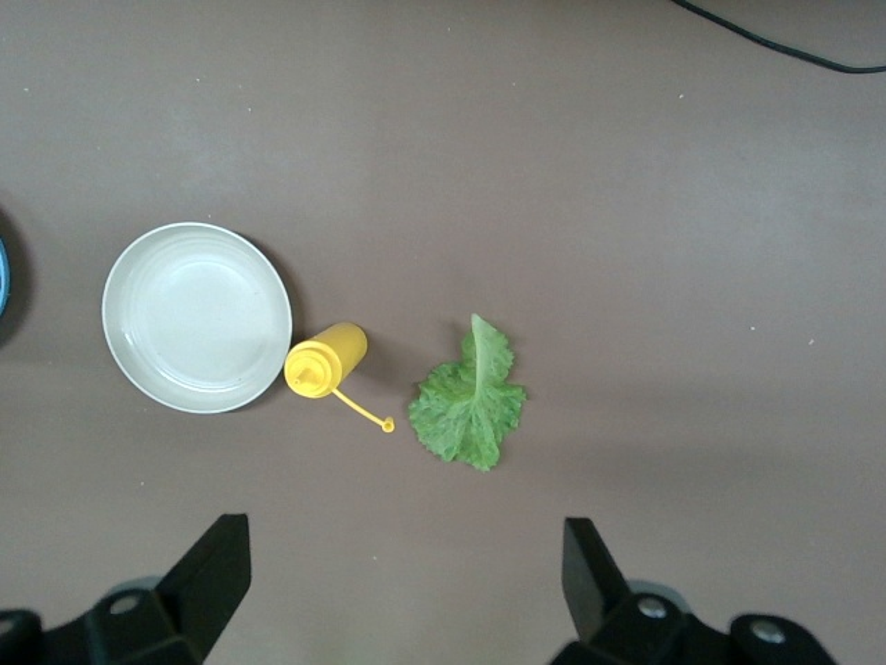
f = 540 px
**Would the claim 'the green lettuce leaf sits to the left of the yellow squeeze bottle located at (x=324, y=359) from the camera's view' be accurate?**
No.

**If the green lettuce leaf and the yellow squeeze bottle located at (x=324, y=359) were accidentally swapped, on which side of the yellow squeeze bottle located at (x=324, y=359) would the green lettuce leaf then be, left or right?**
Left.

